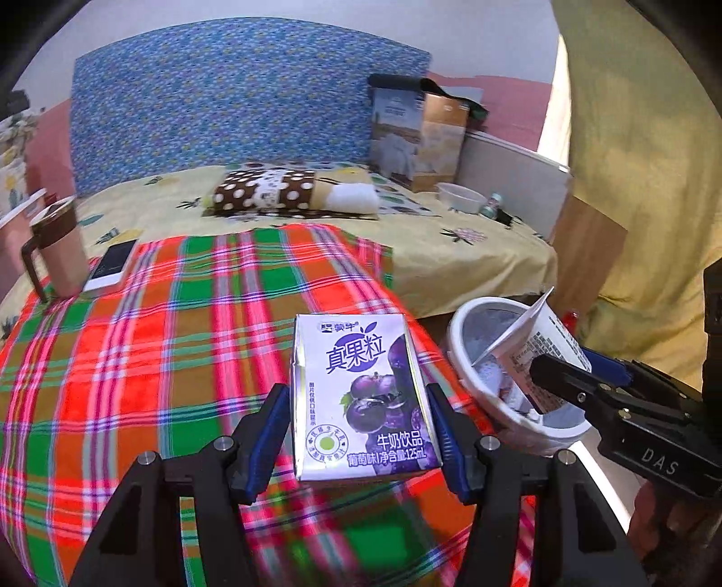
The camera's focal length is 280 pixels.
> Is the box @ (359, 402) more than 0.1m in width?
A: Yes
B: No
B
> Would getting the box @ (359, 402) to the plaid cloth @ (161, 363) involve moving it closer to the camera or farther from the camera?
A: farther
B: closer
A
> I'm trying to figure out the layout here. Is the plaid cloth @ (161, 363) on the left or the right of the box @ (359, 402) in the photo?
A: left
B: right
A
